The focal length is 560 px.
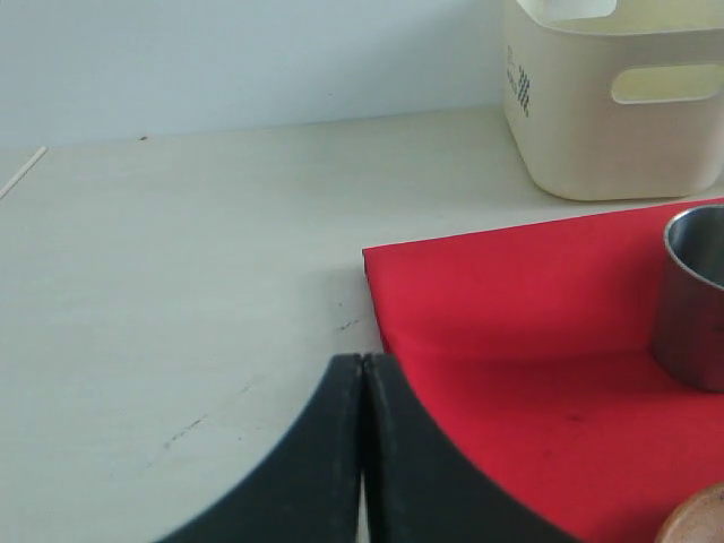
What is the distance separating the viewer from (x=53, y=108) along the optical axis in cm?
65.2

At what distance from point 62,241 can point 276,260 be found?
0.680 ft

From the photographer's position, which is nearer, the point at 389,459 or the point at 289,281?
the point at 389,459

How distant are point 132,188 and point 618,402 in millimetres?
485

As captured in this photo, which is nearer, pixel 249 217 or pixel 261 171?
pixel 249 217

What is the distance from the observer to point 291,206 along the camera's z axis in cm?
52.2

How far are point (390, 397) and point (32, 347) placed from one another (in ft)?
1.260

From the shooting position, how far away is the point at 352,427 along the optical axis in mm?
87

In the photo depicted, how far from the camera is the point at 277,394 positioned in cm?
34.0

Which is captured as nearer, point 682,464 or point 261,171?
point 682,464

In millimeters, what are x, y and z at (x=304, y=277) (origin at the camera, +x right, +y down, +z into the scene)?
(-43, 24, 431)

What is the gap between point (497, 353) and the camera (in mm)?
340

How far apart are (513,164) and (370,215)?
0.520ft

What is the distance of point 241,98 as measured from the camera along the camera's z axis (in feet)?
2.141

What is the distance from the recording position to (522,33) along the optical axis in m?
0.493

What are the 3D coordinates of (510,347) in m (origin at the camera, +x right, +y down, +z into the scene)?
(0.092, 0.062, 0.342)

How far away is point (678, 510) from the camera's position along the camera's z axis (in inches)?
8.77

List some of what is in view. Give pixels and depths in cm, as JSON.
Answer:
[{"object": "steel cup", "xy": [692, 294], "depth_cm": 28.1}]
